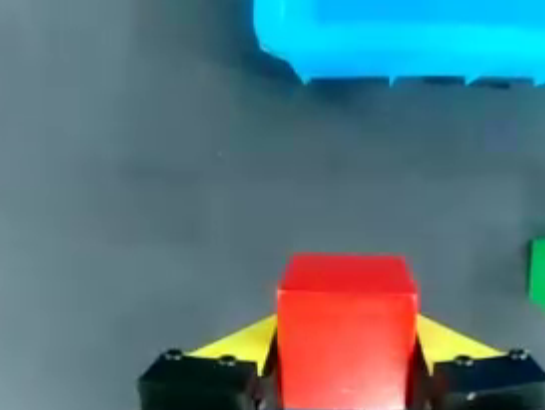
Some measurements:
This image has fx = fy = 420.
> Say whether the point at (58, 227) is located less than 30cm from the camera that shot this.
Yes.
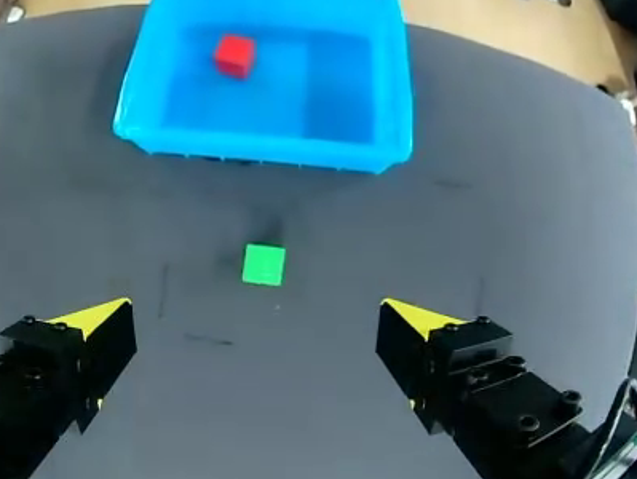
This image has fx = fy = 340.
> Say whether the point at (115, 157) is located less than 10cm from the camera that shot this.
No.
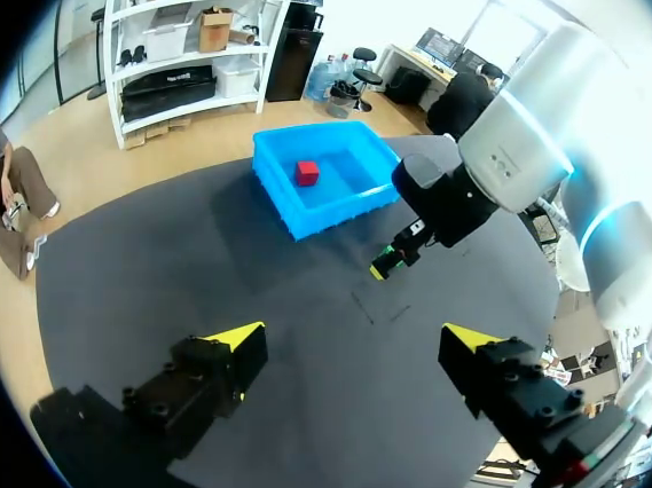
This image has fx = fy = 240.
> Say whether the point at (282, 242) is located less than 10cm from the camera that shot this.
No.
